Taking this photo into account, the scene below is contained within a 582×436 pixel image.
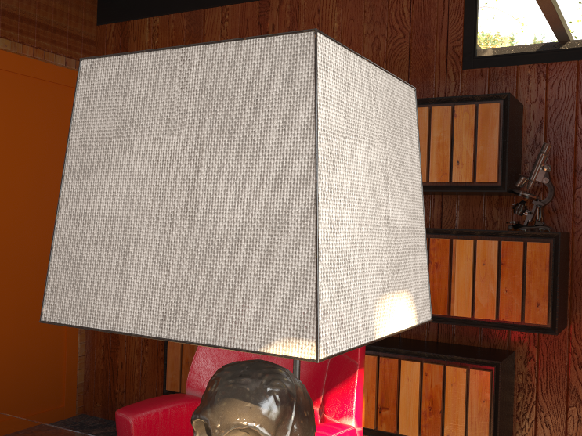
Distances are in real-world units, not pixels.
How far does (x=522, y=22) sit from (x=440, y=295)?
1.25 meters

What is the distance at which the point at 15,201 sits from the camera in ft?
12.1

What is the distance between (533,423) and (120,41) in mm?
3015

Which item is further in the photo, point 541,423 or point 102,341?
point 102,341

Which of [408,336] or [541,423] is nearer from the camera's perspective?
[541,423]

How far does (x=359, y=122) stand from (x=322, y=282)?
17 centimetres

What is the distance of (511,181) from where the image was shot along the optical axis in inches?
112

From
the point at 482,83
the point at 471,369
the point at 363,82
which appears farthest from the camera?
the point at 482,83

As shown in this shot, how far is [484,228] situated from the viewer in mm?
3103

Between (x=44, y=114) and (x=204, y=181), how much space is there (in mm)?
3544

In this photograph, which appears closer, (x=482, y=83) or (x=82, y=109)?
(x=82, y=109)

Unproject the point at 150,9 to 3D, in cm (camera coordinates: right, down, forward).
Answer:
(-82, -121, 399)

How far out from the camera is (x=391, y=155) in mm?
739

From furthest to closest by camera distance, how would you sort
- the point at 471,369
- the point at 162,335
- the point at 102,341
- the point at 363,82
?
the point at 102,341 > the point at 471,369 > the point at 363,82 > the point at 162,335

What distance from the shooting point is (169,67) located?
66cm

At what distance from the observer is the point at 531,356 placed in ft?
9.85

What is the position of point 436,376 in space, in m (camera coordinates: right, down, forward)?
(0.59, 0.64, 2.86)

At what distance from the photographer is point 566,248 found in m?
2.86

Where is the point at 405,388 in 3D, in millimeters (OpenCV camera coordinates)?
(475, 711, 2920)

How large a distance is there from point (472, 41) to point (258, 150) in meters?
2.78

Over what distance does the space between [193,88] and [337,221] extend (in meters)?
0.18

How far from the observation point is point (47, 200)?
3.90 meters

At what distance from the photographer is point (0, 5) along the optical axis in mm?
3557
